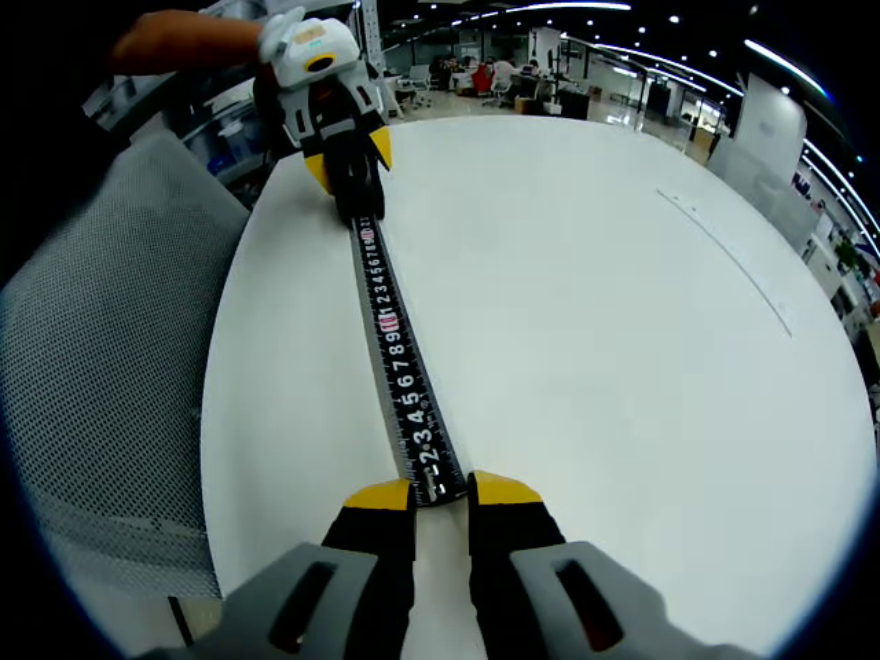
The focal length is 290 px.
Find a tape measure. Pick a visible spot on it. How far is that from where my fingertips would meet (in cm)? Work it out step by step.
Where the fingertips would meet: at (452, 472), depth ≈ 12.5 cm
Tape measure: at (414, 420), depth ≈ 13.0 cm
Ahead = object depth - fingertip depth = 13.0 - 12.5 = 0.5 cm
Right of the fingertips ≈ -1.8 cm
Down from the fingertips ≈ -2.5 cm
Total distance = √(ahead² + right² + down²) = √(0.5² + (-1.8)² + (-2.5)²) = 3.1 cm
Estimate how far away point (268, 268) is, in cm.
22.9
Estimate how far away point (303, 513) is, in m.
0.12
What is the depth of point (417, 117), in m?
3.02
